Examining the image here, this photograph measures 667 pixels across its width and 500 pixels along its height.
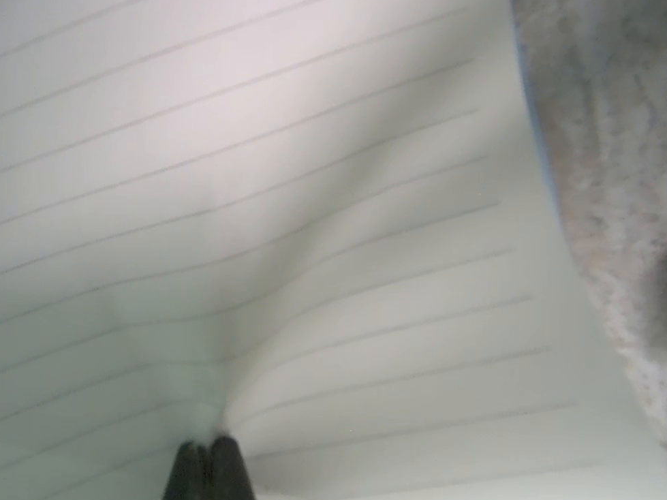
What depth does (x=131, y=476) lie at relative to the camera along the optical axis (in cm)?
8.2

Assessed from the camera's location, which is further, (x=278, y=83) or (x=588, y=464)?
(x=588, y=464)

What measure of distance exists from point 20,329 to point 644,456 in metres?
0.116

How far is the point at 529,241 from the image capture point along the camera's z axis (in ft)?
0.308

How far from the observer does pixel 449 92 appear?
0.083m

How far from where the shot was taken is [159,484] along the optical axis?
0.083m

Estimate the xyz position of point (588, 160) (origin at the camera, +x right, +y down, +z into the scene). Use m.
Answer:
(0.045, -0.017, 0.100)

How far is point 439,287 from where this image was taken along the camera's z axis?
0.093 m

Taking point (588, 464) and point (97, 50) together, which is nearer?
point (97, 50)

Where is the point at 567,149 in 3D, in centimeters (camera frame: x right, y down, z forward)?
(4.0, -1.8, 9.5)

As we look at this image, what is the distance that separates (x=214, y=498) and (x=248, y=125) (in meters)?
0.059

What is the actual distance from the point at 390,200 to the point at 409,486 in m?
0.050

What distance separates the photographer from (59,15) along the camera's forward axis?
0.063m

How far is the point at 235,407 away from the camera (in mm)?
86

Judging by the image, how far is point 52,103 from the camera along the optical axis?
66 millimetres

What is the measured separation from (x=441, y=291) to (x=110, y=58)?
70mm

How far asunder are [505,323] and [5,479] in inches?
3.72

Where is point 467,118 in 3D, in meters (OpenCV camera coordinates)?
(0.022, -0.021, 0.085)

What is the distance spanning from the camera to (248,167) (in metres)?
0.077

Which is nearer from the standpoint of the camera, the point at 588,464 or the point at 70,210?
the point at 70,210

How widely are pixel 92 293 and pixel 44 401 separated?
0.021 m
